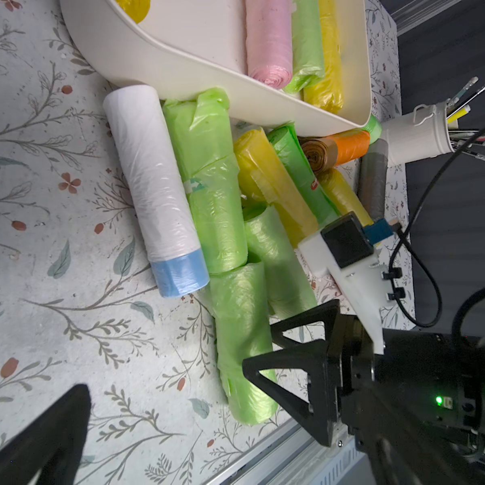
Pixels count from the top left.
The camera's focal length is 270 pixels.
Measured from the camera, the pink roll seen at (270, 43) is 0.288 m away.
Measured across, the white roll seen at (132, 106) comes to 0.038 m.
